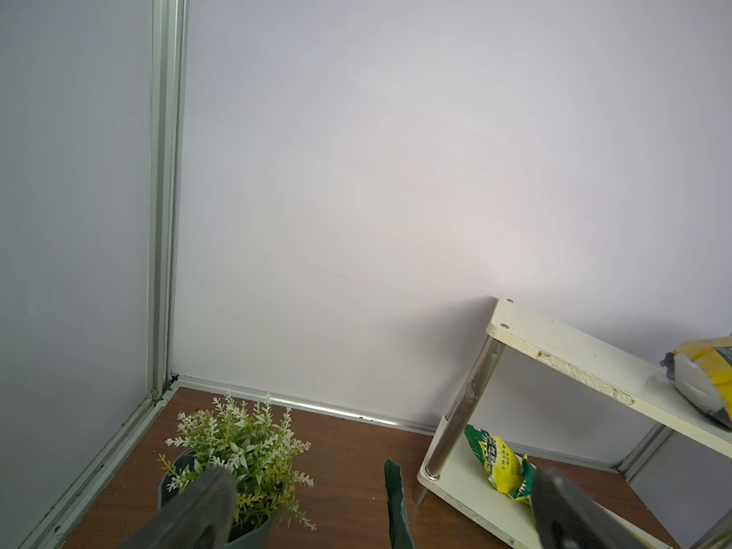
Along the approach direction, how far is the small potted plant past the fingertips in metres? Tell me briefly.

Looks like 0.177 meters.

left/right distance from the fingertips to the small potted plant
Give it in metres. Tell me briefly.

About 0.158 meters to the left.

